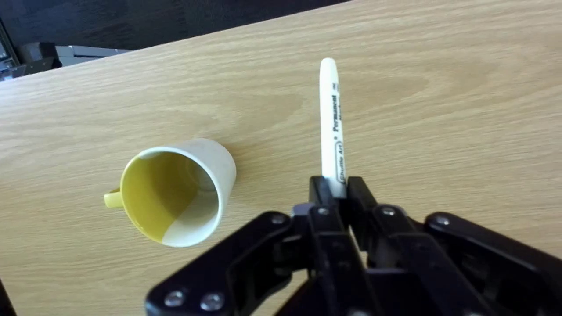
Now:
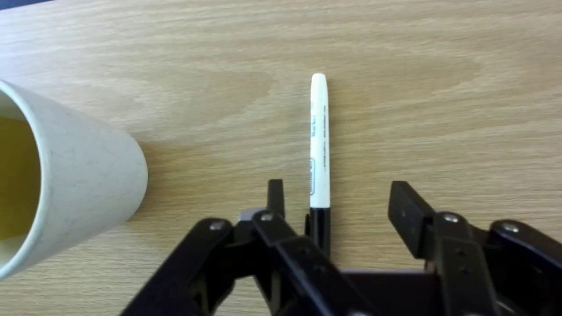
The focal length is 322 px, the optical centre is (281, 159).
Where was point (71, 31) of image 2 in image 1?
[154, 74]
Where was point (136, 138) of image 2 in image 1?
[219, 142]
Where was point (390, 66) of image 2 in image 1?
[376, 84]
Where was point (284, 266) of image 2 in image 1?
on the gripper
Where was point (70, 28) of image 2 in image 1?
[153, 71]
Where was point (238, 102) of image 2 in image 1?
[283, 113]
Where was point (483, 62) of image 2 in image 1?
[430, 78]
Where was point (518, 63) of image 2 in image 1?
[449, 78]
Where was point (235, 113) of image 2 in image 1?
[282, 121]
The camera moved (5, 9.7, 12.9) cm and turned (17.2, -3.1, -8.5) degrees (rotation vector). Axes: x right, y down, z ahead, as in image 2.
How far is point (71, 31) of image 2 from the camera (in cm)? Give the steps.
Match in image 1: (154, 74)
Lens distortion: small
Corrected for the turn = (154, 74) rotated by (-17.2, 3.1, 8.5) degrees = (184, 157)
Parallax in y = 157 - 31 = 126 px
Pixels from centre = 157 - 159 = -2 px
Depth = (focal length × move down - pixels from centre × move ahead) / parallax = (322 × 9.7 - (-2) × 12.9) / 126 = (3123.4 - (-25.8)) / 126 = 3149.2 / 126 = 25.0 cm
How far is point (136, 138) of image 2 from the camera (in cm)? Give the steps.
Match in image 1: (219, 142)
Lens distortion: small
Corrected for the turn = (219, 142) rotated by (-17.2, 3.1, 8.5) degrees = (232, 232)
Parallax in x = 232 - 136 = 96 px
Pixels from centre = 232 - 281 = -49 px
Depth = (focal length × move right - pixels from centre × move ahead) / parallax = (322 × 5 - (-49) × 12.9) / 96 = (1610 - (-632.1)) / 96 = 2242.1 / 96 = 23.4 cm
